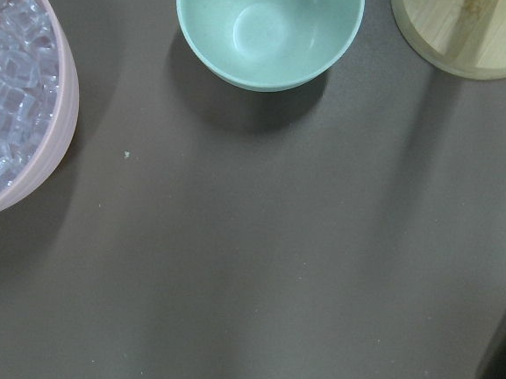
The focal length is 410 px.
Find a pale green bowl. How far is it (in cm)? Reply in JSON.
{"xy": [269, 33], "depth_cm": 33.9}
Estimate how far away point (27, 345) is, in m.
0.334
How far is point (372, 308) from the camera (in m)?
0.323
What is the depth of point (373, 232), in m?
0.328
